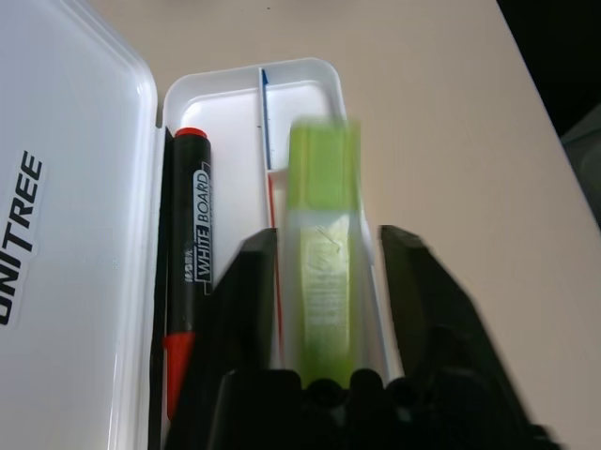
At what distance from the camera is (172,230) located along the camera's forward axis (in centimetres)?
14.7

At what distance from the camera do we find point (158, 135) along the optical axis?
17.4 centimetres

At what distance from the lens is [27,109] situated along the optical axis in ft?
0.39

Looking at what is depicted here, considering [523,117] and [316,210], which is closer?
[316,210]

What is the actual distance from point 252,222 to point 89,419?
0.09m

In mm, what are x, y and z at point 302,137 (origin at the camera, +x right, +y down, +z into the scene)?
(1, -36, 146)

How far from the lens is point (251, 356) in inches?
3.08

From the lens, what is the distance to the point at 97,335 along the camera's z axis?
127mm

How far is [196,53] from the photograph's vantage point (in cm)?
20.9

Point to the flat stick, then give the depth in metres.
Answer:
(321,246), 0.136 metres

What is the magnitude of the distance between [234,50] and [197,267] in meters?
0.13

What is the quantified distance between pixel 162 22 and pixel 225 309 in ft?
0.68

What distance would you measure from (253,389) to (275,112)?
0.500 feet

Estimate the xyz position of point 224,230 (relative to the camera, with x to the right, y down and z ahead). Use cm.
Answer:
(-3.3, 0.1, 16.2)

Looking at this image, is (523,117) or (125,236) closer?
(125,236)

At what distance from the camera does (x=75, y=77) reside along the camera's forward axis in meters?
0.14

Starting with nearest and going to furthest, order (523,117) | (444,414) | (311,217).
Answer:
(444,414), (311,217), (523,117)

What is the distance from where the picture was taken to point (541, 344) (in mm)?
142
